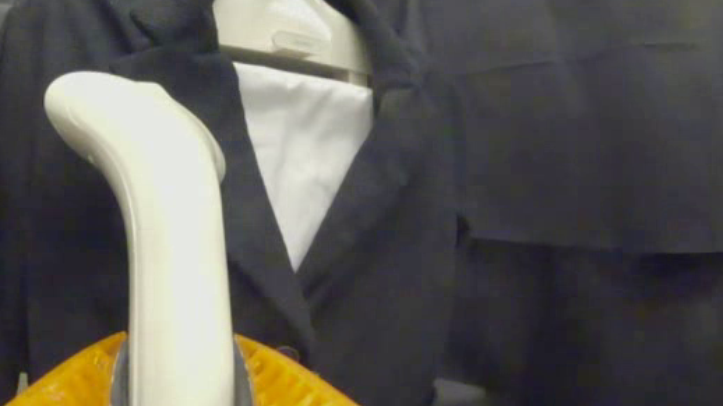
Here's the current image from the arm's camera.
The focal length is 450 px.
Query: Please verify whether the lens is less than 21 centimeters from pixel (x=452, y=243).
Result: no
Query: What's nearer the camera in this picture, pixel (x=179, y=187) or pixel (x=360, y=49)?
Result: pixel (x=179, y=187)
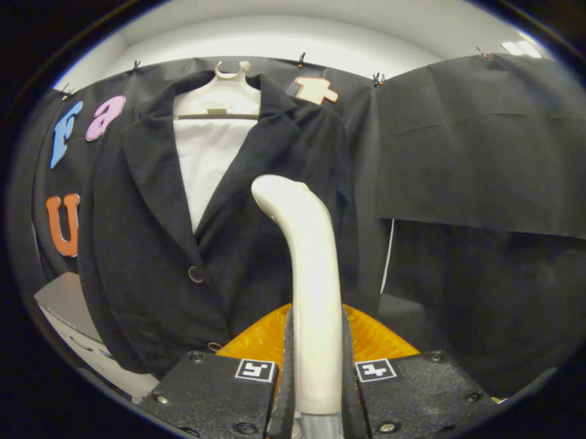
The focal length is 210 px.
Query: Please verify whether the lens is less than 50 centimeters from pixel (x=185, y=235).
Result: yes
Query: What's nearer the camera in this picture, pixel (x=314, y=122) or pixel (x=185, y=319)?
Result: pixel (x=185, y=319)
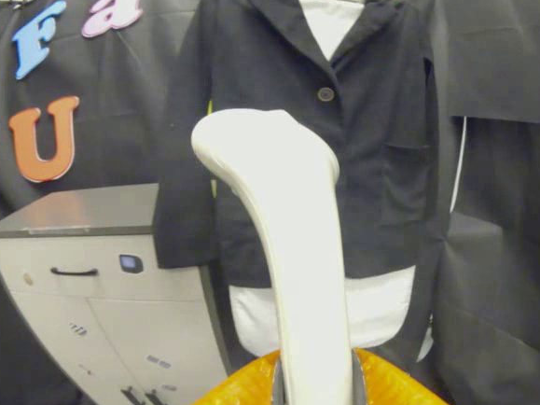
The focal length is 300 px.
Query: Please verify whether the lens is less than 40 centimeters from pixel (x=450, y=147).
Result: no
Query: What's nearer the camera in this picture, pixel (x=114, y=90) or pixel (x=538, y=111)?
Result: pixel (x=538, y=111)
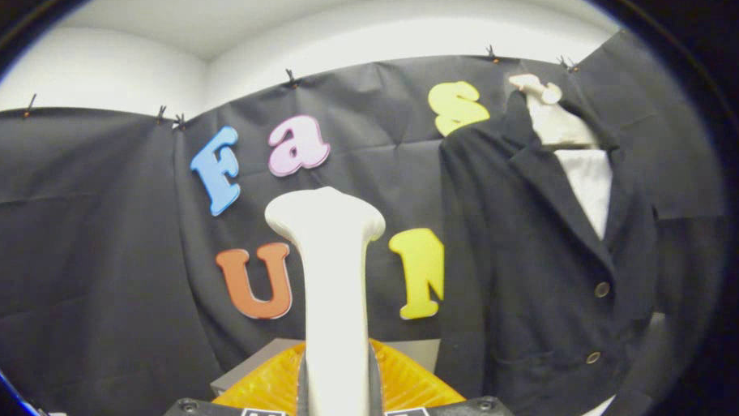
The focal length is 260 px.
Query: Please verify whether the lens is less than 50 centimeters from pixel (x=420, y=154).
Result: no
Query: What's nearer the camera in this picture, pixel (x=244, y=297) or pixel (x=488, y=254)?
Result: pixel (x=488, y=254)
